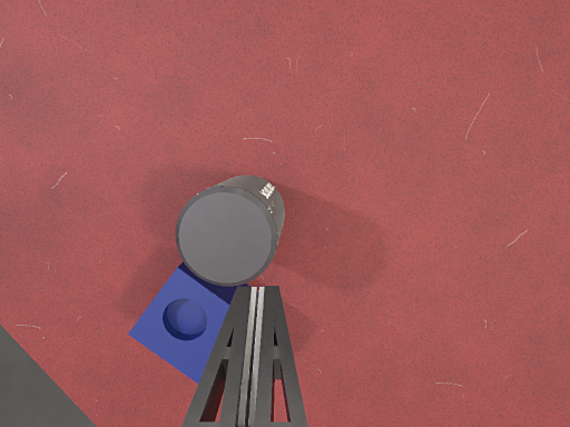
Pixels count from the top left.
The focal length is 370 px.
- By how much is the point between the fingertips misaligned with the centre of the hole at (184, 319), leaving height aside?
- 5.6 inches
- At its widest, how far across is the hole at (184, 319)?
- 1.6 inches
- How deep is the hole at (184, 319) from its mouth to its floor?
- 0.4 inches
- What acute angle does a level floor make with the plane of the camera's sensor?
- 11°
